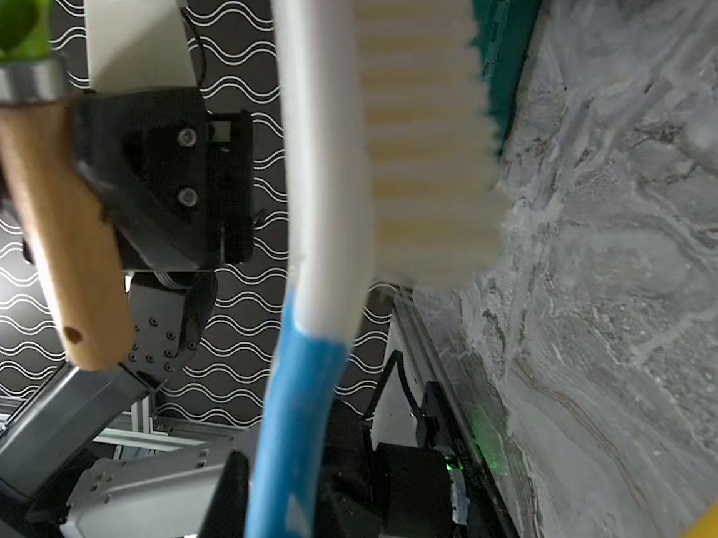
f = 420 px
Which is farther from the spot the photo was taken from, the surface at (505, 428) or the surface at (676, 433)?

the surface at (505, 428)

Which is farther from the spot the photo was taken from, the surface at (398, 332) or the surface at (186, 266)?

the surface at (398, 332)

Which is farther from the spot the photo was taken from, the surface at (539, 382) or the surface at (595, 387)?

the surface at (539, 382)

